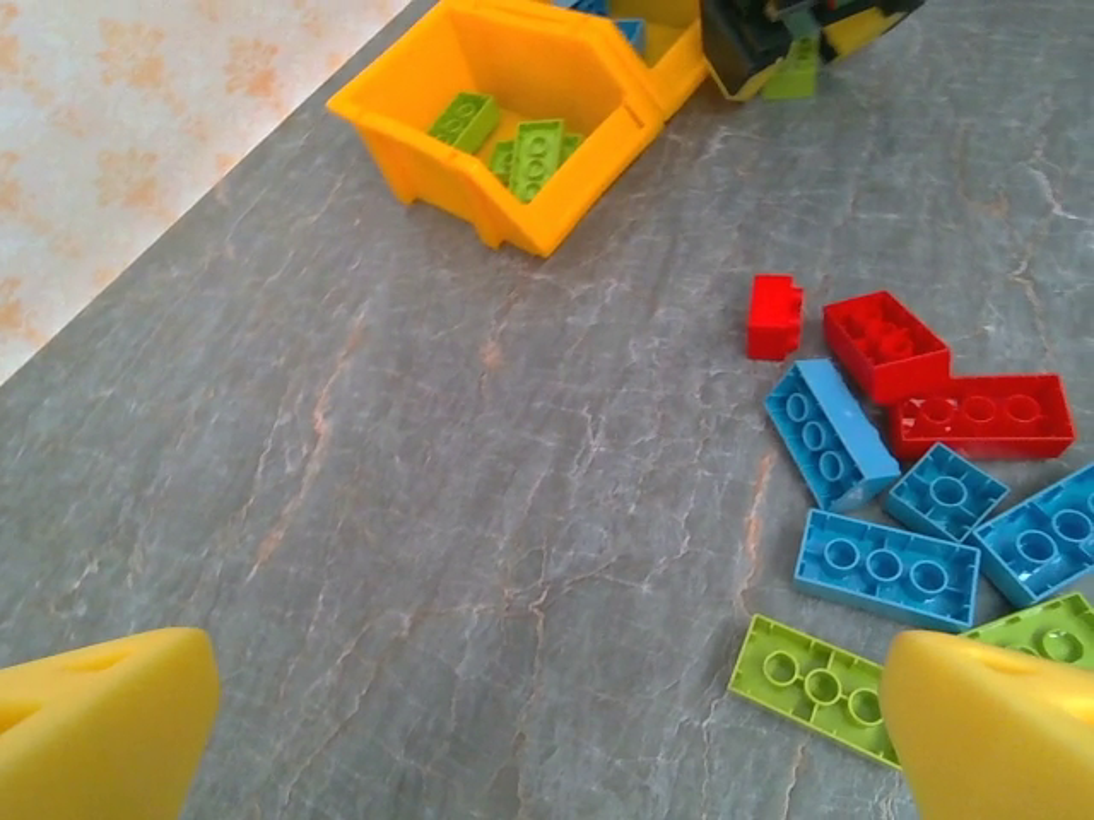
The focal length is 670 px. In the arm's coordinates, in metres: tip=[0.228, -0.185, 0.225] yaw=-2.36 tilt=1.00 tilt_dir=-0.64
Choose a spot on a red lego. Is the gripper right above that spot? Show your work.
Red lego: at (776, 306)
Where the gripper would land: (679, 756)
Gap right in the image ≈ 0.071 m
Gap up in the image ≈ 0.193 m
Image right, in the arm's axes = (cos(yaw), sin(yaw)) = (cos(-2.36), sin(-2.36)) = (-0.710, -0.704)
Image up, in the arm's axes = (-sin(yaw), cos(yaw)) = (0.704, -0.710)
Move = gap right · image right + gap up · image up = 0.071 · (-0.710, -0.704) + 0.193 · (0.704, -0.710) = (0.085, -0.187) m
Goal = tip + move = (0.228, -0.185) + (0.085, -0.187) = (0.313, -0.372) m
Distance to move = √(0.085² + (-0.187)²) = 0.205 m
Lined up (within 0.02 m)? 0.205 ≥ 0.02, so no
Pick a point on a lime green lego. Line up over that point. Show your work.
Lime green lego: at (792, 673)
Where the gripper would land: (679, 756)
Gap right in the image ≈ 0.049 m
Gap up in the image ≈ 0.026 m
Image right, in the arm's axes = (cos(yaw), sin(yaw)) = (cos(-2.36), sin(-2.36)) = (-0.710, -0.704)
Image up, in the arm's axes = (-sin(yaw), cos(yaw)) = (0.704, -0.710)
Move = gap right · image right + gap up · image up = 0.049 · (-0.710, -0.704) + 0.026 · (0.704, -0.710) = (-0.016, -0.053) m
Goal = tip + move = (0.228, -0.185) + (-0.016, -0.053) = (0.212, -0.238) m
Distance to move = √((-0.016)² + (-0.053)²) = 0.055 m
Lined up before moving (within 0.02 m)? 0.055 ≥ 0.02, so no
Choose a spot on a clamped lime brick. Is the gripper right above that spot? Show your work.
Clamped lime brick: at (537, 161)
Where the gripper would land: (679, 756)
Gap right in the image ≈ -0.050 m
Gap up in the image ≈ 0.346 m
Image right, in the arm's axes = (cos(yaw), sin(yaw)) = (cos(-2.36), sin(-2.36)) = (-0.710, -0.704)
Image up, in the arm's axes = (-sin(yaw), cos(yaw)) = (0.704, -0.710)
Move = gap right · image right + gap up · image up = -0.050 · (-0.710, -0.704) + 0.346 · (0.704, -0.710) = (0.279, -0.210) m
Goal = tip + move = (0.228, -0.185) + (0.279, -0.210) = (0.507, -0.395) m
Distance to move = √(0.279² + (-0.210)²) = 0.349 m
Lined up (within 0.02 m)? 0.349 ≥ 0.02, so no
